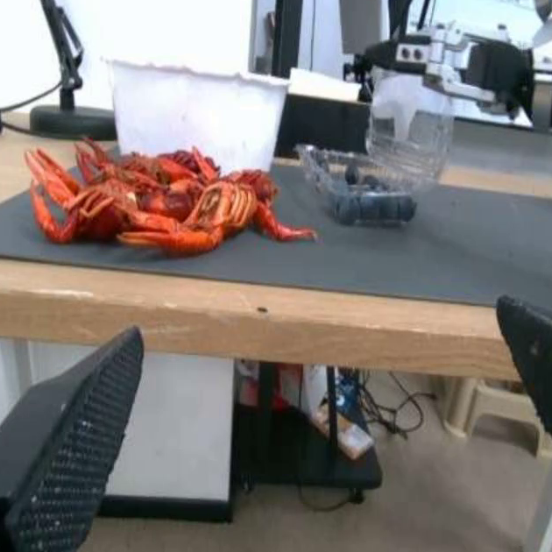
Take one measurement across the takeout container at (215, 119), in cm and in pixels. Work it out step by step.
Real size ≈ 18.9 cm
Endpoints: (113, 110), (278, 126)
Size in pixels = sqrt((278 - 113)^2 + (126 - 110)^2) = 166 px
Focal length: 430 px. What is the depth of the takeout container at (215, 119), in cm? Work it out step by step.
Depth = focal length * real size / size in pixels = 430 * 18.9 / 166 = 49.0 cm
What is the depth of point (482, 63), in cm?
32.0
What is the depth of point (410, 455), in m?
1.412
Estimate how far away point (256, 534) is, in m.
1.110
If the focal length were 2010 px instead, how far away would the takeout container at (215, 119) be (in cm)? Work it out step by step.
Depth = focal length * real size / size in pixels = 2010 * 18.9 / 166 = 228.8 cm
